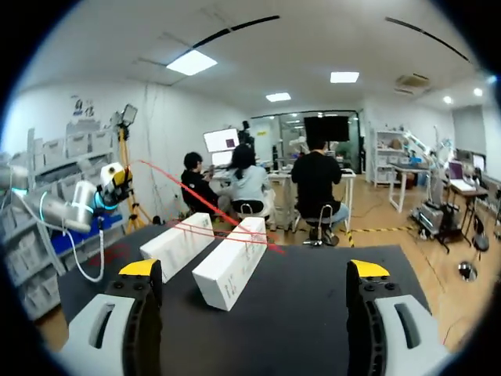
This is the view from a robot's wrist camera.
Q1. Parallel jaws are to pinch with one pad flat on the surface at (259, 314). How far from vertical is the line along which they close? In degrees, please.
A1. About 0°

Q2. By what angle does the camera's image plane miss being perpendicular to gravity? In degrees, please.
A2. About 77°

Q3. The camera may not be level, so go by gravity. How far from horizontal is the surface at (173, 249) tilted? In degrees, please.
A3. About 90°

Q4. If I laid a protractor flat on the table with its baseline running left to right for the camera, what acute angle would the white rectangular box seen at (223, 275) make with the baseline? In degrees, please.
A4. About 67°

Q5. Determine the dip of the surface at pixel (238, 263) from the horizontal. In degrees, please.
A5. About 88°

